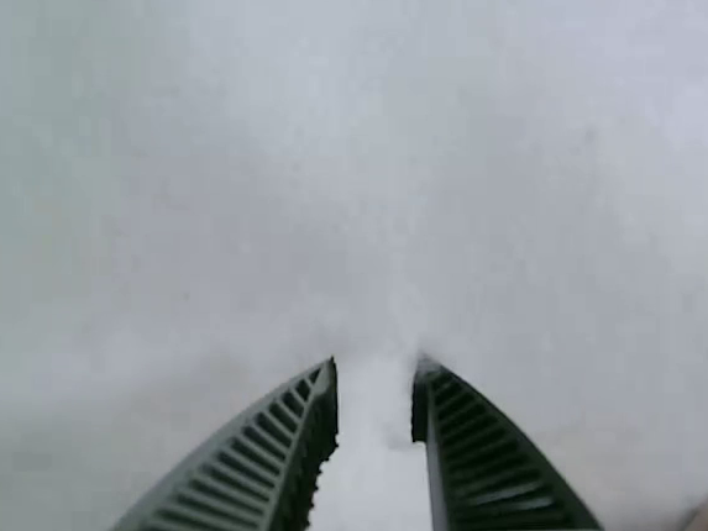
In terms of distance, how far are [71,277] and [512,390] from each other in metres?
0.114

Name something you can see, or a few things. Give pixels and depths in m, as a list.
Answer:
- table (342, 162): 0.138 m

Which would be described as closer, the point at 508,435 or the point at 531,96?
the point at 508,435

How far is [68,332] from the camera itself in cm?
14.3

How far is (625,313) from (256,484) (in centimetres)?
10.0

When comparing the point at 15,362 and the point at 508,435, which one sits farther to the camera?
the point at 15,362

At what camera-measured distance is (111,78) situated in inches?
5.35

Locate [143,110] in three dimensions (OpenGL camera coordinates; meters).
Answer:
(-0.051, 0.038, -0.137)

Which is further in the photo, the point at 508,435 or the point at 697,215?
the point at 697,215

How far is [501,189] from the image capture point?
137mm

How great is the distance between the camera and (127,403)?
14.4 cm

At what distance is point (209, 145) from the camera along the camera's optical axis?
0.138 m

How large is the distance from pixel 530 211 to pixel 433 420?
0.061 m

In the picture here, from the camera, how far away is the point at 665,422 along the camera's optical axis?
14.6cm

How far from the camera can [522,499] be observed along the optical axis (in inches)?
3.28

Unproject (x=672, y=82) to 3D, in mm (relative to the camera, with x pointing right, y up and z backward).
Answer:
(76, 43, -134)

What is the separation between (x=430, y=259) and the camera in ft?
0.457

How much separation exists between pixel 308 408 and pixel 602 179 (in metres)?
0.089
